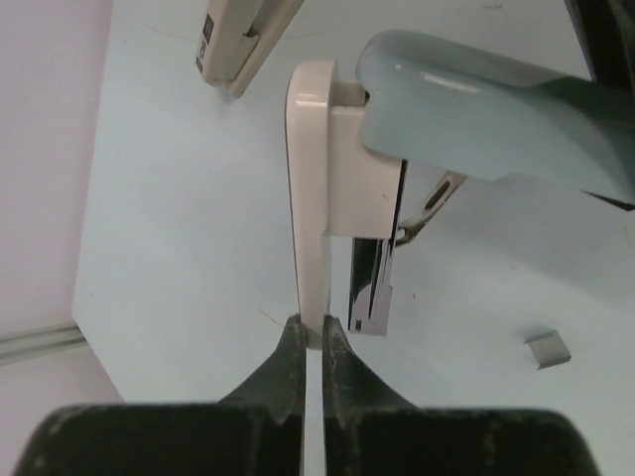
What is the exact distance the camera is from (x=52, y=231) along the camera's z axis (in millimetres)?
538

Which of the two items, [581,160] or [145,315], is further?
[145,315]

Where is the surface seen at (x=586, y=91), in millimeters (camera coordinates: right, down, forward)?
(53, -30, 77)

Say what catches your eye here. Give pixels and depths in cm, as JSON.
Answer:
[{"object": "stapler", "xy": [327, 187], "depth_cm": 9.5}]

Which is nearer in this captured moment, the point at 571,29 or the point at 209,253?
the point at 571,29

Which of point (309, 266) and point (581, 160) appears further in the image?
point (309, 266)

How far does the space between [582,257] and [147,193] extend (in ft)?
1.292

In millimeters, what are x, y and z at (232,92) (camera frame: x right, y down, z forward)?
(-70, -118, 306)

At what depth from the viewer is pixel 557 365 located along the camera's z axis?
0.570 feet

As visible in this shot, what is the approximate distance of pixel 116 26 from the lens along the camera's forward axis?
0.426 m

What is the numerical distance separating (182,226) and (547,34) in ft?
1.051

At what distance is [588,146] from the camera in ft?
0.264

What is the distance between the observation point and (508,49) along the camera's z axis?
0.175 m

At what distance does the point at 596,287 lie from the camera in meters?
0.161

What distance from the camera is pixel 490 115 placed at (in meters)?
0.079

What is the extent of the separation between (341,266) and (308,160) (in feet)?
0.552

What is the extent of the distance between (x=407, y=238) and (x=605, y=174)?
134 millimetres

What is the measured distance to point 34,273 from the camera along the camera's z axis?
0.549m
